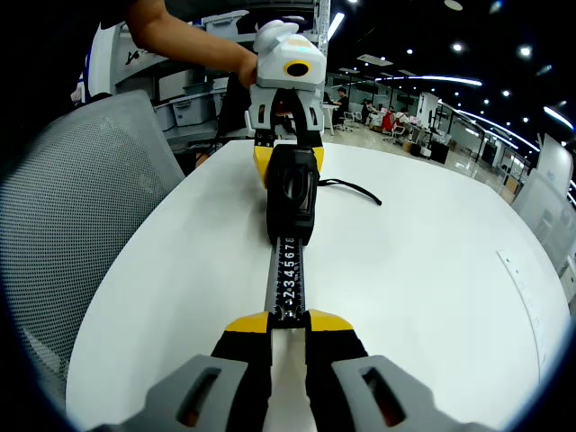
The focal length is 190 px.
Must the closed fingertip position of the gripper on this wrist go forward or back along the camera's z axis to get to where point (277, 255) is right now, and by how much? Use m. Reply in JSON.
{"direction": "forward", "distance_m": 0.039}

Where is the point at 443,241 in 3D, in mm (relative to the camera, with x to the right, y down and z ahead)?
(215, 27, 205)

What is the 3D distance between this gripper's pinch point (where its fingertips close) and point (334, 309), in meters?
0.033

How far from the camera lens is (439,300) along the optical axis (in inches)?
5.33

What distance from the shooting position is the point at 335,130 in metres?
4.304

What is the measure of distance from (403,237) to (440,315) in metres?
0.111

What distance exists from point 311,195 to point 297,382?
15.1 cm

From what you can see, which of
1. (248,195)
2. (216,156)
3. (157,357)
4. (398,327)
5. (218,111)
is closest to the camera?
(157,357)

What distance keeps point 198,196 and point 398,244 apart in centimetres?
27.8

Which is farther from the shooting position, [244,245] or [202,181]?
[202,181]

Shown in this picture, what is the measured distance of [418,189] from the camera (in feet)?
1.086

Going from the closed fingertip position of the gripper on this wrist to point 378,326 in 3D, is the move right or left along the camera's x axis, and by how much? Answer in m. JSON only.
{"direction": "right", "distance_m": 0.065}

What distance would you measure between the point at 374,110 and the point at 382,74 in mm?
1543

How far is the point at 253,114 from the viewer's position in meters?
0.189

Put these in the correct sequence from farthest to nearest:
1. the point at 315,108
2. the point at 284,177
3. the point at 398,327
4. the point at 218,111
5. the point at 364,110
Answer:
the point at 364,110
the point at 218,111
the point at 315,108
the point at 284,177
the point at 398,327

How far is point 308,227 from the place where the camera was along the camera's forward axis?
17.3 cm

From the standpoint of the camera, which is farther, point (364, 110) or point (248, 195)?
point (364, 110)

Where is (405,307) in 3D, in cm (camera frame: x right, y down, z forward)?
(10.1, 7.5, 13.4)

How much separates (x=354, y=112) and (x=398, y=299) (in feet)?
19.143

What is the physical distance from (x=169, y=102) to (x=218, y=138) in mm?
646

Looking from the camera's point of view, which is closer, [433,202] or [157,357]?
[157,357]

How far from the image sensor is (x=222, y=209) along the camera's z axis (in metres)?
0.235

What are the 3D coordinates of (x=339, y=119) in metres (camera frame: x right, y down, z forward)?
(1.217, -2.591, 4.169)

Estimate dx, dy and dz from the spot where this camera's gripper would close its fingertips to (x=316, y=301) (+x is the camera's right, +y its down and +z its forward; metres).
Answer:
(0.016, 0.001, 0.017)

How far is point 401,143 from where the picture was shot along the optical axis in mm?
3865

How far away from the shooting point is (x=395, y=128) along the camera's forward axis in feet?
13.005

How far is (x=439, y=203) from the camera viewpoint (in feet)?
0.957
